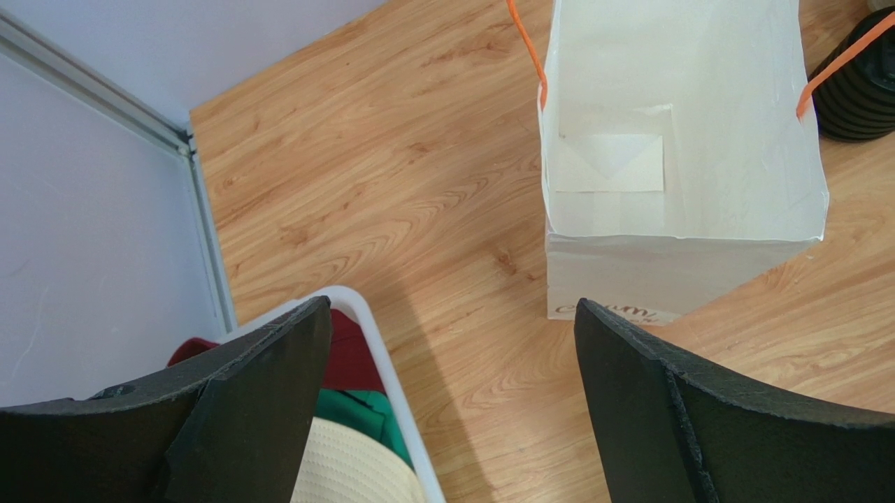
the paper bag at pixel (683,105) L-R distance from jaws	20.6 centimetres to the right
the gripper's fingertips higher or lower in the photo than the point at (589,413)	higher
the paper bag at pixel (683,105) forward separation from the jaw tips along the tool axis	28.7 centimetres
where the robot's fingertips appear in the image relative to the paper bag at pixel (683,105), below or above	below
